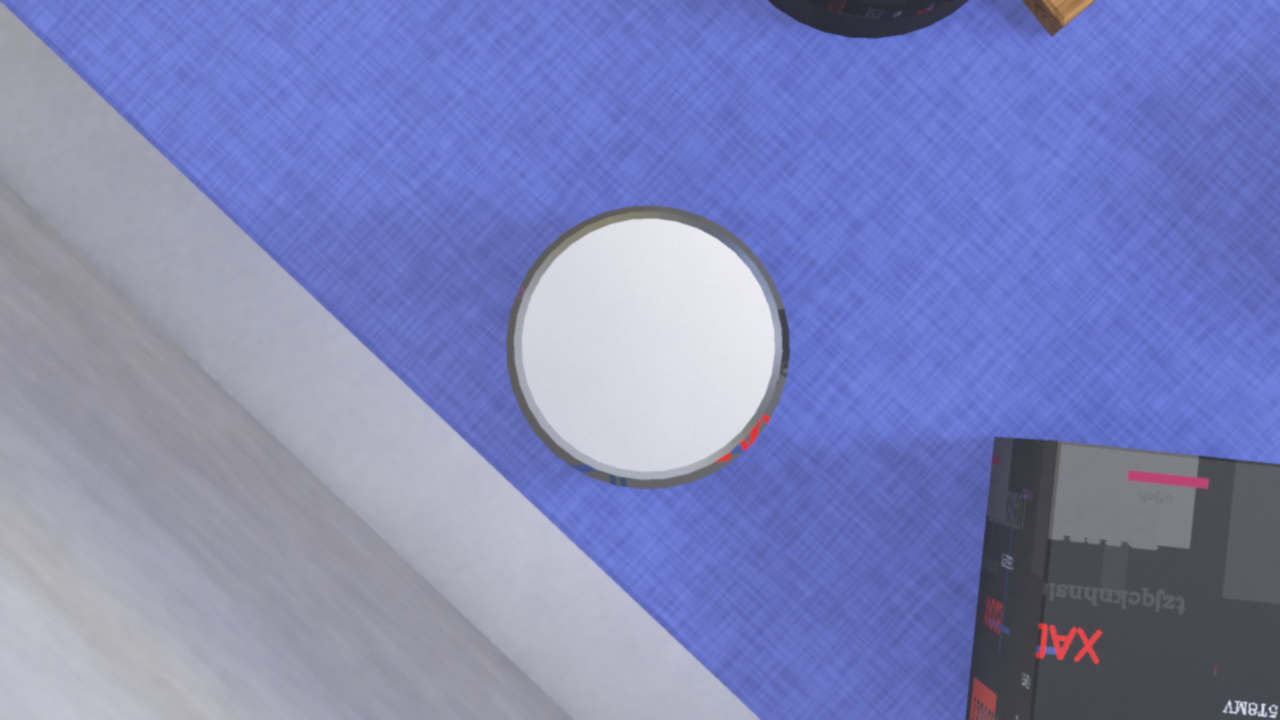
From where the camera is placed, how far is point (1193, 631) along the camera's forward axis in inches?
25.49

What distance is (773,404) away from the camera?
26.66 inches

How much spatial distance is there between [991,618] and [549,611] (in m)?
0.795

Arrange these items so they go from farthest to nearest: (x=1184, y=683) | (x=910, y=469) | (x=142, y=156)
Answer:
(x=142, y=156)
(x=910, y=469)
(x=1184, y=683)

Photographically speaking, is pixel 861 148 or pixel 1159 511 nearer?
pixel 1159 511

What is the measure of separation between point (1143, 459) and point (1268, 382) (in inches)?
5.28

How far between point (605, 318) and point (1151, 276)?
0.624 ft

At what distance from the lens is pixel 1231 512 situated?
2.126ft

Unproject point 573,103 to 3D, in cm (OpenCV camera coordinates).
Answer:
(-1.9, -7.4, 77.0)

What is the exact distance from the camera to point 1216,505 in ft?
2.126

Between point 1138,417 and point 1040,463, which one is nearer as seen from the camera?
point 1040,463

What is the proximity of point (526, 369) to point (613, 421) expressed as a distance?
2.5cm

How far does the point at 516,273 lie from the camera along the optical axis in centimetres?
76.9

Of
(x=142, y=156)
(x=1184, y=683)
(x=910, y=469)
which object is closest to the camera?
(x=1184, y=683)

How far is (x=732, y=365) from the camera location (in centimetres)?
65.8

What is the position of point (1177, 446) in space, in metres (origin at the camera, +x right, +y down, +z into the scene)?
(0.154, 0.025, 0.767)

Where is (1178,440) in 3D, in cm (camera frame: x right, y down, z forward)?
(15.4, 2.3, 76.7)

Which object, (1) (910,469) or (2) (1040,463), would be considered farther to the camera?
(1) (910,469)

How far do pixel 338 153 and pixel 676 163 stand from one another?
0.097m

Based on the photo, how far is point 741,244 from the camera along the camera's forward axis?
0.678 meters

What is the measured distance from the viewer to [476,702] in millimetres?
1256

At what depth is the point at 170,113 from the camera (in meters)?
0.770

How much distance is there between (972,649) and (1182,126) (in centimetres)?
16.1
